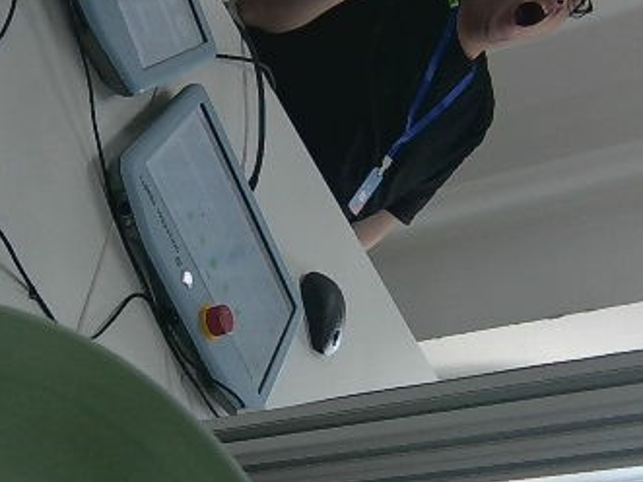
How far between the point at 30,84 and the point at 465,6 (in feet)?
3.20

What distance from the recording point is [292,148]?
1.25 metres

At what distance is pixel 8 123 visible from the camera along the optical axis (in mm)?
684

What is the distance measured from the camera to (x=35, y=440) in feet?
0.63

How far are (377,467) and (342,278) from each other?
843mm

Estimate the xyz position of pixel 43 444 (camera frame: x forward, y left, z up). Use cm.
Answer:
(19.1, 6.0, -4.4)

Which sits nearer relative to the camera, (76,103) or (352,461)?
(352,461)

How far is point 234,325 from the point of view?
906 mm

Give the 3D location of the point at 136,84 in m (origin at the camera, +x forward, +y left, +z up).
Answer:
(0.829, 0.170, 0.145)

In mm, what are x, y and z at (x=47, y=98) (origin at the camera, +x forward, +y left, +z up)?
(743, 228, 119)

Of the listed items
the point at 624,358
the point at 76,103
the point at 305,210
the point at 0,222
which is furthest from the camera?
the point at 305,210

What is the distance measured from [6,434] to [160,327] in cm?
64.5

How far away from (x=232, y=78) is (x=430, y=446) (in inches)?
28.11

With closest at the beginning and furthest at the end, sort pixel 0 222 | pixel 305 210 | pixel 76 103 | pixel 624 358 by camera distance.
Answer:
pixel 624 358
pixel 0 222
pixel 76 103
pixel 305 210

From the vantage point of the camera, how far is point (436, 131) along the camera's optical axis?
165.1 centimetres

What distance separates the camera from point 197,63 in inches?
37.42

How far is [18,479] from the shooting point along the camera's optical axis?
0.19 metres

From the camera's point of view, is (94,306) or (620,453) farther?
(94,306)

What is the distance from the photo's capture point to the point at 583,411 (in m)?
0.45

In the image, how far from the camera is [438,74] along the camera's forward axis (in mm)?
1587

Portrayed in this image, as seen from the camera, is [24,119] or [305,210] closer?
[24,119]

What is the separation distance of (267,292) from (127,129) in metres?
0.26

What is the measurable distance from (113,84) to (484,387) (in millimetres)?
507
